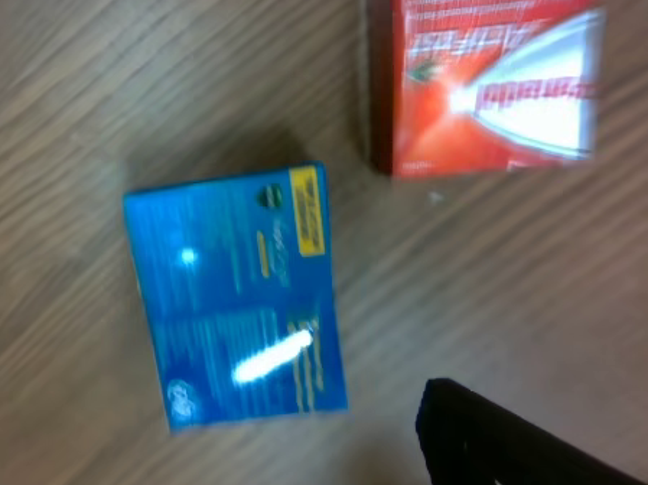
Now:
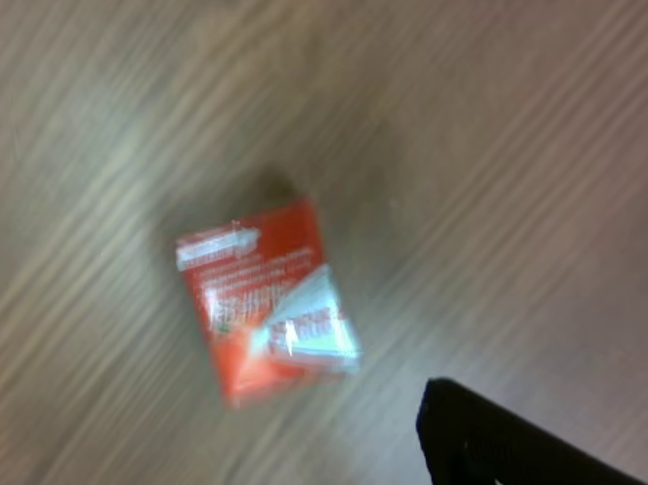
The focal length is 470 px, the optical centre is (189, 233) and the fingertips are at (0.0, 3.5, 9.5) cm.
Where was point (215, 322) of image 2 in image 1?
[410, 63]
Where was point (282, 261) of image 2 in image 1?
out of view
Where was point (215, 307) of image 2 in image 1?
[419, 40]
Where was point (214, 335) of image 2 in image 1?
[404, 81]
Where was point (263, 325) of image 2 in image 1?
[473, 83]
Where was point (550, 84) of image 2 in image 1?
out of view
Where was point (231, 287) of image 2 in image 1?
[453, 14]
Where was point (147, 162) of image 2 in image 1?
out of view
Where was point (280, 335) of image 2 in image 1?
[490, 105]
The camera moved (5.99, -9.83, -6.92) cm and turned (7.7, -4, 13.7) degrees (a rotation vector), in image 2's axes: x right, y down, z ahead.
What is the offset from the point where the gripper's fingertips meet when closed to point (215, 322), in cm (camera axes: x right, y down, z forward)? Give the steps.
In image 1: (410, 63)
Lens distortion: small
With the camera's turn undone = (410, 63) rotated by (-7.7, 4, -13.7) degrees = (401, 77)
Parallax in y = 77 − 322 = -245 px
Pixels from centre = 77 − 233 = -156 px
Depth = (focal length × move down − pixels from centre × move ahead) / parallax = (470 × (-9.83) − (-156) × (-6.92)) / (-245) = (-4620.1 − 1079.52) / (-245) = -5699.62 / (-245) = 23.3 cm
Right of the camera = (x − centre x) × depth / focal length = (215 − 189) × 23.3 / 470 = 1.3 cm
Down from the camera = (y − centre y) × depth / focal length = (322 − 233) × 23.3 / 470 = 4.4 cm
From the fingertips = (right, down, depth) − fingertips = (1.3, 4.4, 23.3) − (0.0, 3.5, 9.5) = (1.3, 0.9, 13.8) cm
Would the fingertips close on that exact spot? no
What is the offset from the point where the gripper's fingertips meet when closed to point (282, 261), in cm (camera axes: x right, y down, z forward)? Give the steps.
In image 1: out of view, so can't triangulate
Estimated depth ≈ 22.4 cm
Right of the camera = (x − centre x) × depth / focal length = (282 − 189) × 22.4 / 470 = 4.4 cm
Down from the camera = (y − centre y) × depth / focal length = (261 − 233) × 22.4 / 470 = 1.3 cm
From the fingertips = (right, down, depth) − fingertips = (4.4, 1.3, 22.4) − (0.0, 3.5, 9.5) = (4.4, -2.2, 12.9) cm
Would the fingertips close on that exact spot? no
